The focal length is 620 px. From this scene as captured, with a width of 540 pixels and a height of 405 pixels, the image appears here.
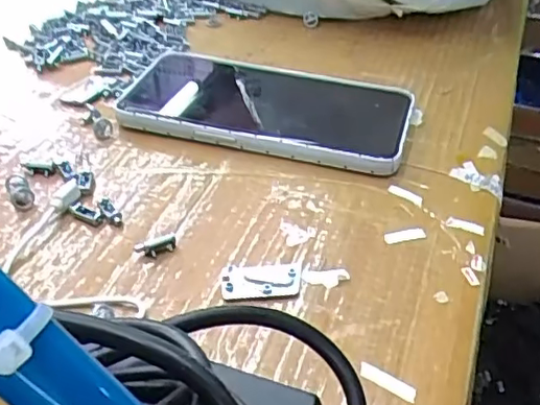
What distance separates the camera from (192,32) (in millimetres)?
465

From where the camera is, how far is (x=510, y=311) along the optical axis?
34.35 inches

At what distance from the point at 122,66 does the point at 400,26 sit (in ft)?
0.68

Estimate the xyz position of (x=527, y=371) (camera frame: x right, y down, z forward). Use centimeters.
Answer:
(33.0, 21.6, 78.8)

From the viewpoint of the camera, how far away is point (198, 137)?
0.35 m

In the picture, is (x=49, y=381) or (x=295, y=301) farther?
(x=295, y=301)

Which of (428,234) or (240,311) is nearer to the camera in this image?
(240,311)

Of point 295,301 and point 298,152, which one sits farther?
point 298,152

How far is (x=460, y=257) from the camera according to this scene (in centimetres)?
28.9

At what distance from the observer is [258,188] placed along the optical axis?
324 millimetres

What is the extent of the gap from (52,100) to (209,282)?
185 millimetres

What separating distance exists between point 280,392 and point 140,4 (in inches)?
15.20

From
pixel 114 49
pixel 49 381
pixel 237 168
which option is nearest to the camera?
pixel 49 381

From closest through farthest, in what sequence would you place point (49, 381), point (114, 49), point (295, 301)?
point (49, 381)
point (295, 301)
point (114, 49)

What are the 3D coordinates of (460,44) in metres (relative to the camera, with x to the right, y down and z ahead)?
(0.141, -0.118, 0.459)

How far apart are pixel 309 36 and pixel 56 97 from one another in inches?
7.28

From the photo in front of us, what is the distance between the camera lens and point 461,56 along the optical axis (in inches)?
17.52

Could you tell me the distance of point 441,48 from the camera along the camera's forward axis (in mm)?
454

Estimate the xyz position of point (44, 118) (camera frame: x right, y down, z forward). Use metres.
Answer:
(-0.133, -0.050, 0.374)

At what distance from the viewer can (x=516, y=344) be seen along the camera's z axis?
822 millimetres

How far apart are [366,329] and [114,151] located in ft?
0.58

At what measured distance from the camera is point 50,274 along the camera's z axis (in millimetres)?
281

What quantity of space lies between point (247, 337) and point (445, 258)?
0.336ft
